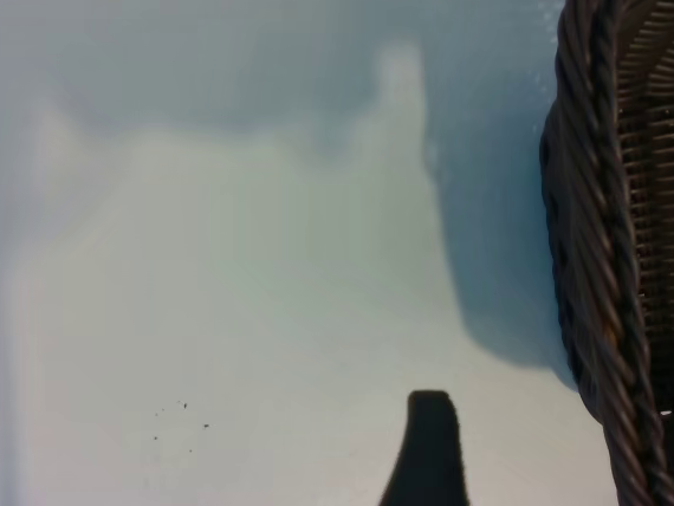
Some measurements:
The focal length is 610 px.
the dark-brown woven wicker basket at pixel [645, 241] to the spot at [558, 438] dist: 11 centimetres.
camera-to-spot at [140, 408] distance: 29 centimetres.
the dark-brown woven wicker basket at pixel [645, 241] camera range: 30 centimetres.
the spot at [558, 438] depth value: 31 centimetres.
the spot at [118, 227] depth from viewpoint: 29 centimetres.
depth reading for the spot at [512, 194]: 31 centimetres.
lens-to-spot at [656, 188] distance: 30 centimetres.
